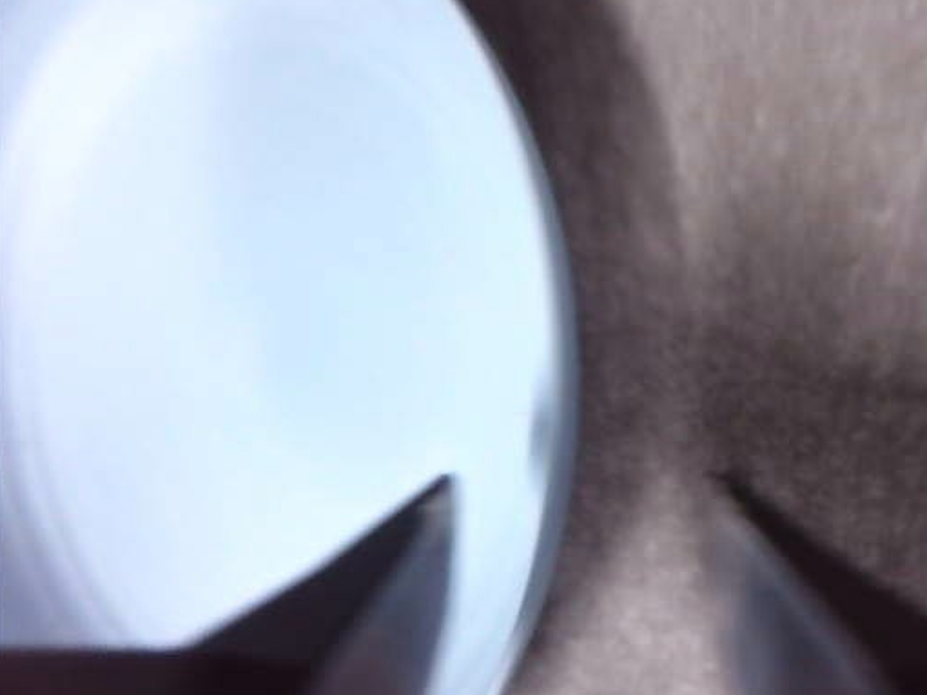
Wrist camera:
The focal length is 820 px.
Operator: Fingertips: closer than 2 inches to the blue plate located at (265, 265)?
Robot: no
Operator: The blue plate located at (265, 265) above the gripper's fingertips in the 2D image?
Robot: yes
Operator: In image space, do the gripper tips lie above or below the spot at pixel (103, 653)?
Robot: above
